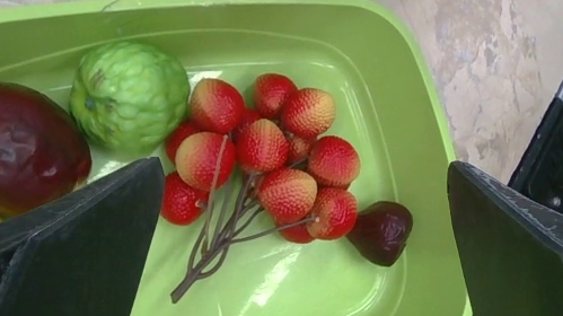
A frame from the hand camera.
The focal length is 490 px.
Q1. If the camera image were flipped horizontally, on which side of the lumpy green ball would the dark purple-brown fruit near column 1, row 145 appear, left or right?
A1. right

Q2. Which direction, left or right from the camera's perspective, does the dark purple-brown fruit near column 1, row 145 travel if someone pushes it directly toward the lumpy green ball?
A2. right

Q3. Would the small dark fruit near column 381, row 231 have to move leftward in the picture to reach its centre?
A3. yes

Q4. Ranking the objects by how close they appear to the image's bottom edge, closest first, does the dark purple-brown fruit near column 1, row 145 rank above the small dark fruit near column 381, row 231?
A4. no

Q5. Scanning the photo from its left edge to its right, does the centre come after or before the small dark fruit near column 381, row 231?
A5. before

